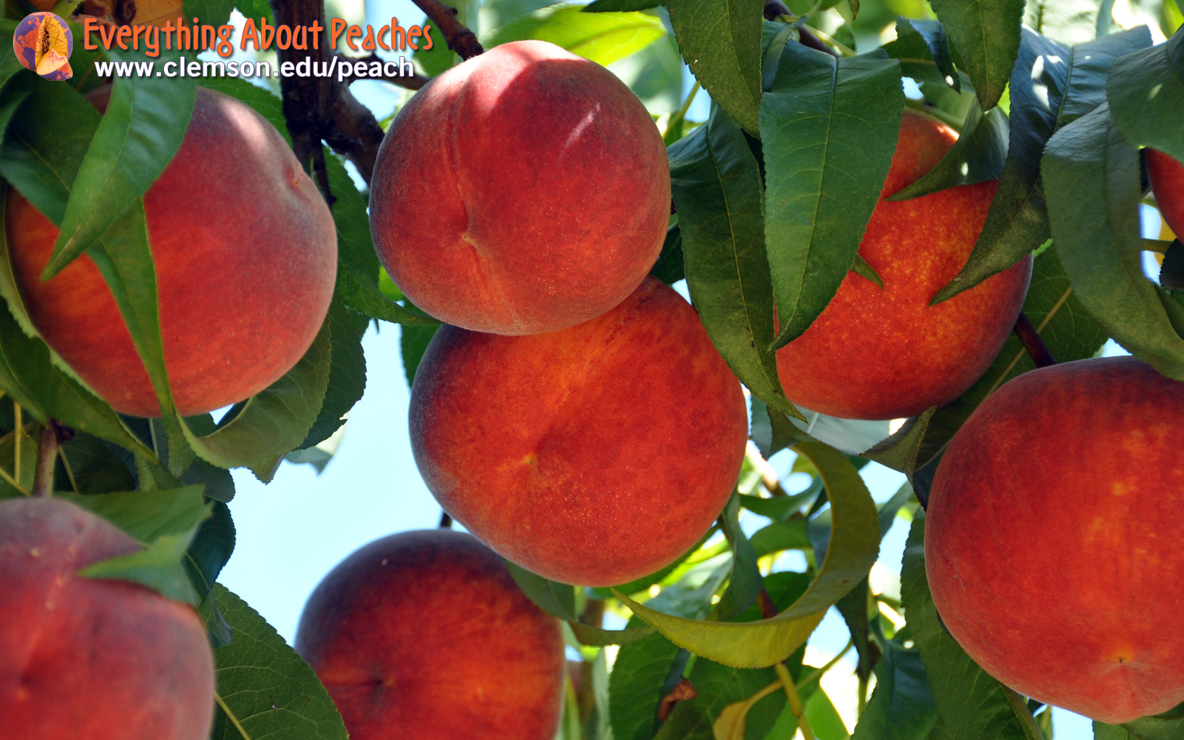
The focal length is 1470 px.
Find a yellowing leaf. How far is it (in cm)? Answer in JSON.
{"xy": [817, 596], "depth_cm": 37.1}
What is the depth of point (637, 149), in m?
0.318
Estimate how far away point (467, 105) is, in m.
0.316
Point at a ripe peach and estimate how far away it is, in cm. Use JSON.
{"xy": [201, 267], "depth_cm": 27.9}
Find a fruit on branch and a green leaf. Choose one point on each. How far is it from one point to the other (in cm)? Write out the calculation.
Fruit on branch: pixel (583, 438), depth ≈ 35.2 cm
Green leaf: pixel (728, 250), depth ≈ 33.0 cm
Gap in the image plane ≈ 5.4 cm
Depth gap = 35.2 - 33.0 = 2.2 cm
Total distance = √(gap in the image plane² + depth gap²) = √(5.4² + 2.2²) = 5.8 cm
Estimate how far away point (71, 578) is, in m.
0.240
